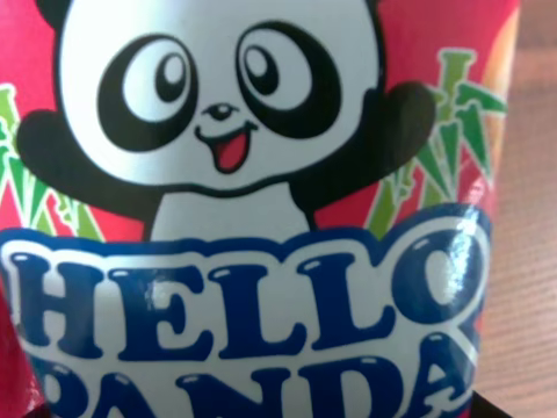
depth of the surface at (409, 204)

Close to 58 mm.

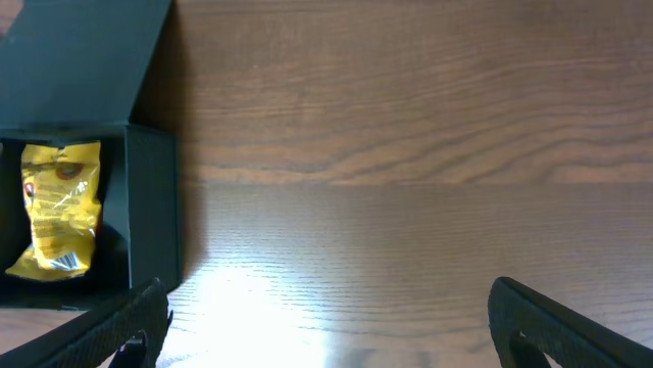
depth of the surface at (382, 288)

Close to 358 mm.

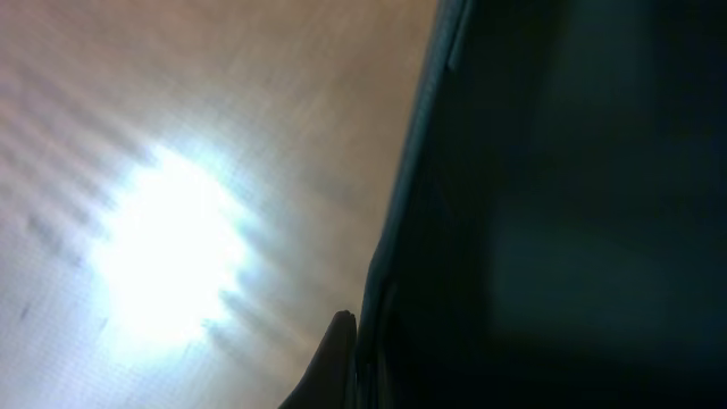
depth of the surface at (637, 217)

Close to 139 mm.

